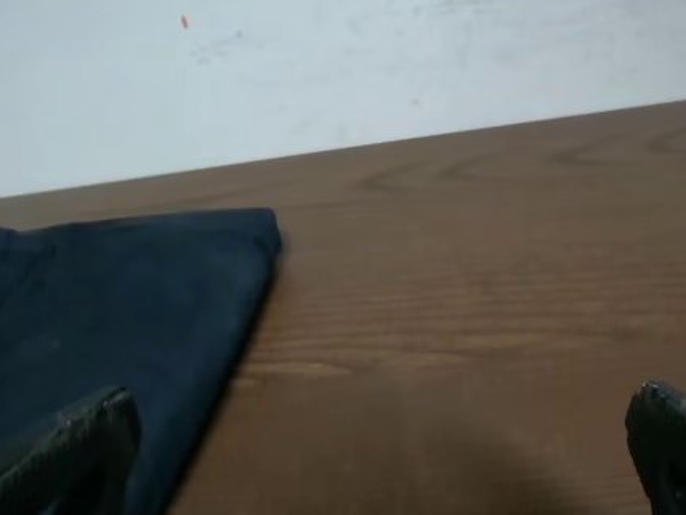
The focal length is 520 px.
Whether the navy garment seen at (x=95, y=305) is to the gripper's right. no
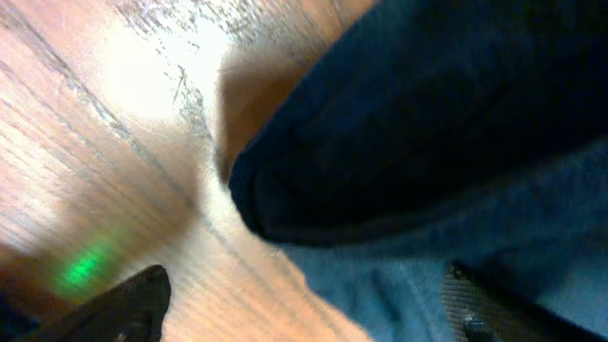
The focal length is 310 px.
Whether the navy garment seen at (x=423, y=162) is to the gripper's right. yes
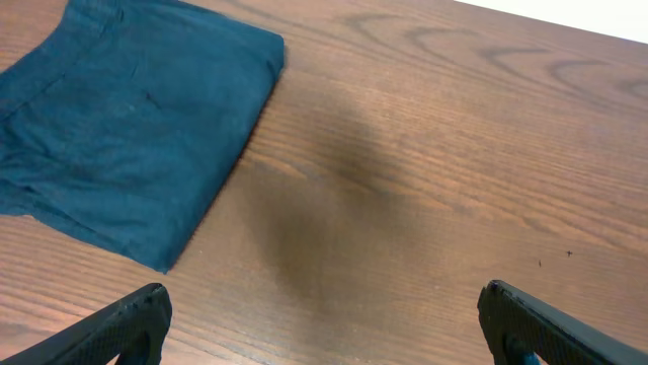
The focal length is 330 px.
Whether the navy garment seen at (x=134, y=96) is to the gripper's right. no
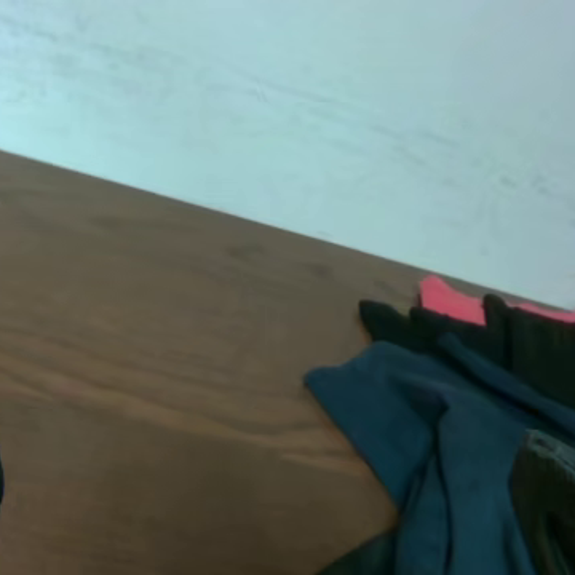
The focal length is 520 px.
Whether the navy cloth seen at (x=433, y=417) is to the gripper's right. yes
